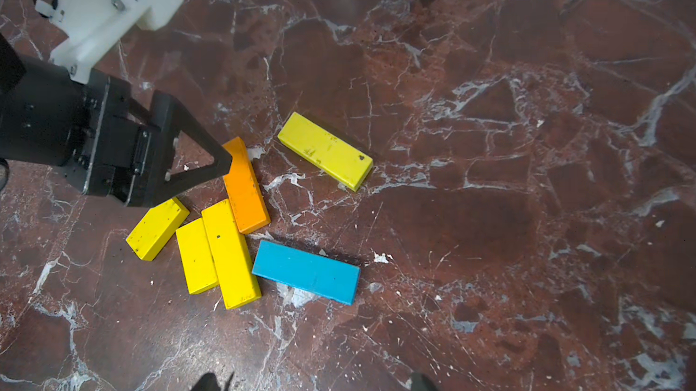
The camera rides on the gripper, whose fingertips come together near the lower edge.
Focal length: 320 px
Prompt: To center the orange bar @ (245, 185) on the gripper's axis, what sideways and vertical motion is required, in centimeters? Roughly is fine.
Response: 6 centimeters left / 3 centimeters down

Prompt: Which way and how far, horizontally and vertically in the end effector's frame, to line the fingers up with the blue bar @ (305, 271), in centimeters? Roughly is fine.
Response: 1 centimeter left / 8 centimeters down

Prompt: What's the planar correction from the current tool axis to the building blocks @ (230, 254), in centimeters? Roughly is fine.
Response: 7 centimeters left / 8 centimeters down

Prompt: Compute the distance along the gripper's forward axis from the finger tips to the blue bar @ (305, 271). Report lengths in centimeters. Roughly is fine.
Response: 15 centimeters

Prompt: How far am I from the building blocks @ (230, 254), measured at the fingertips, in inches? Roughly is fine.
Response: 8 inches

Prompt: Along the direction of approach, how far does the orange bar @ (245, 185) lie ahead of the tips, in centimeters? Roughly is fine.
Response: 21 centimeters

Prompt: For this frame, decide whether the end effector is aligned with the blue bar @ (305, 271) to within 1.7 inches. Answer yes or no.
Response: no

